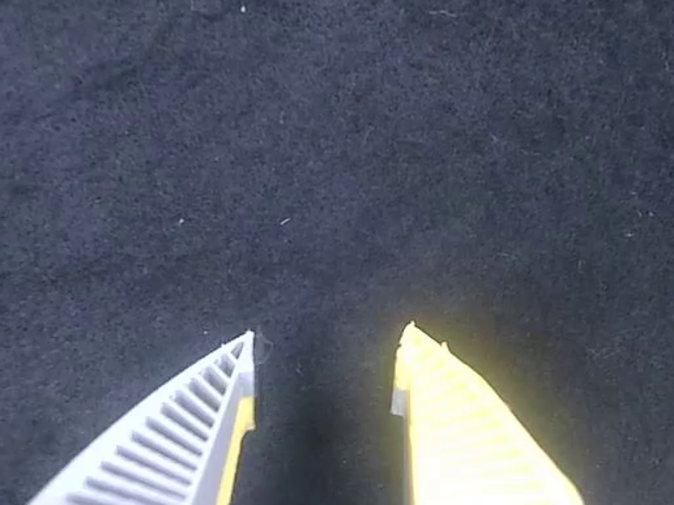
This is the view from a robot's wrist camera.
- Compute the depth of the spot at pixel 161,268 in camera coordinates. Measure in m.
- roughly 0.151 m
- Checking: how far is the spot at pixel 352,475 from my camera right now (m)?
- roughly 0.163 m
- Taking depth into account, what's the distance between the spot at pixel 577,215 and the spot at pixel 352,475 (m)?
- roughly 0.097 m
- How distant is the spot at pixel 457,47 from the spot at pixel 611,394 (m)?
- roughly 0.110 m
- What distance separates the spot at pixel 408,136 from the camera (m)?
- roughly 0.163 m
- Please report the distance between the lens and the spot at pixel 577,215. Measure in m.
- roughly 0.173 m
